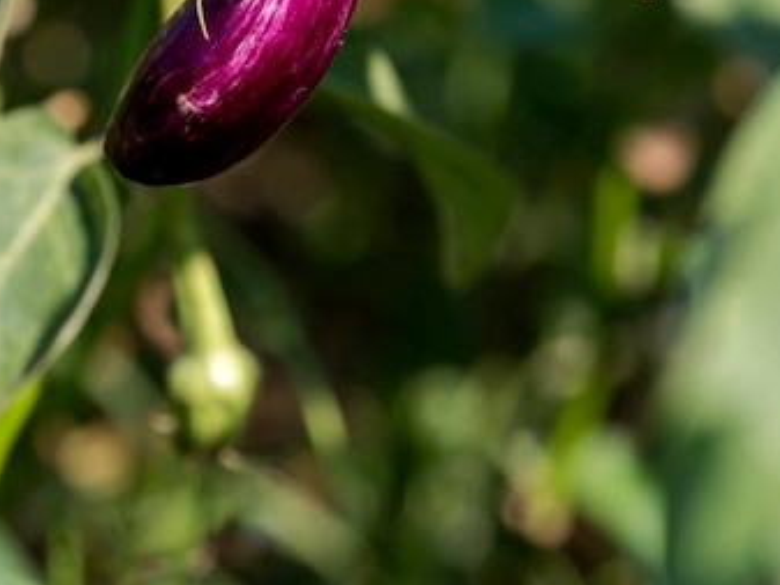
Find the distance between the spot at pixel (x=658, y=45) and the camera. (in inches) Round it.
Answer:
It's about 62 in away.
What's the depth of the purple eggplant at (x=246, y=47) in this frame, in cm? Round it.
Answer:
The camera is 78 cm from the purple eggplant at (x=246, y=47).
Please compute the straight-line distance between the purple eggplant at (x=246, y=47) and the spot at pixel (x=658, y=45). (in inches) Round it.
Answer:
About 32 in.
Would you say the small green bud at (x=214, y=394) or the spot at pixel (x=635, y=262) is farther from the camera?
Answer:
The spot at pixel (x=635, y=262) is the farther one.
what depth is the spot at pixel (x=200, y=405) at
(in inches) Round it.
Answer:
Maybe 42 in.
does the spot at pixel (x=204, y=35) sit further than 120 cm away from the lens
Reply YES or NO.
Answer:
NO.
